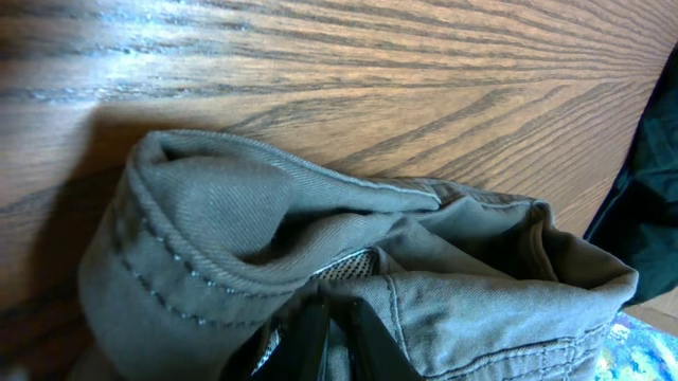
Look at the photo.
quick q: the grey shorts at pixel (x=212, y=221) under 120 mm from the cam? Yes
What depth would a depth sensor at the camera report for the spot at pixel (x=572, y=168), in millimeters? ~294 mm
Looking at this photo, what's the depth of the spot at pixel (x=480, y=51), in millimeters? ~122 mm
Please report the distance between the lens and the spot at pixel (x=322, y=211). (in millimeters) ~90 mm
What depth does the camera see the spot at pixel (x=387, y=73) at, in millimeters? ~97 mm
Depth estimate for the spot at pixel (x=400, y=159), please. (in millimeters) ~118 mm
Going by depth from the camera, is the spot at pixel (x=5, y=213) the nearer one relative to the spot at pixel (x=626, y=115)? Yes
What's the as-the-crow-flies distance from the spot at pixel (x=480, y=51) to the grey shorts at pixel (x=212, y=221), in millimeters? ~111 mm
